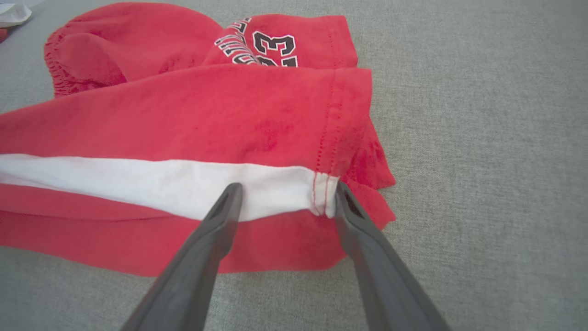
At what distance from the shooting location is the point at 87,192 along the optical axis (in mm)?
131

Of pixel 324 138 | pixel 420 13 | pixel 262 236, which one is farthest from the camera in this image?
pixel 420 13

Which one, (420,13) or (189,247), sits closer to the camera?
(189,247)

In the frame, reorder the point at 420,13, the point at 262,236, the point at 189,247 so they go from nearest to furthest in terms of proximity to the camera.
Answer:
the point at 189,247 < the point at 262,236 < the point at 420,13

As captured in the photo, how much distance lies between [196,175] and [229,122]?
0.108 ft

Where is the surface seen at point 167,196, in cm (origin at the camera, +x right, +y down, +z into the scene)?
(-6.9, 0.7, 12.0)

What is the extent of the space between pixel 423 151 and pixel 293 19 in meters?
0.138

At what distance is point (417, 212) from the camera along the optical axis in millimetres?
125

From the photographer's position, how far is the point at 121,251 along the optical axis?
0.466 ft

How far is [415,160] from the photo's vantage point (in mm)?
135

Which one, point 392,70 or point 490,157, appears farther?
point 392,70

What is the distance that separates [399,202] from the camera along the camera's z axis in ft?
0.420

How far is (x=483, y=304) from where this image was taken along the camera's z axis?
0.108m

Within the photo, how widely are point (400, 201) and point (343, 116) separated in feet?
0.197

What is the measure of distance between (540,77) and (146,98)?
265mm

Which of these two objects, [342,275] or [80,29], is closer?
[342,275]

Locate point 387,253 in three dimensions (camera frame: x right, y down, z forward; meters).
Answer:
(0.029, 0.022, 0.071)

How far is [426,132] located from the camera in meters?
0.141

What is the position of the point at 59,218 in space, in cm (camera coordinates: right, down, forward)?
(-16.5, 2.5, 14.8)

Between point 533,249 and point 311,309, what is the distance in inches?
4.77

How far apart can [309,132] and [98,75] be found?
17.9 cm

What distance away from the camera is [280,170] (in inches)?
4.28

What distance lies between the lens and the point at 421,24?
0.185 meters
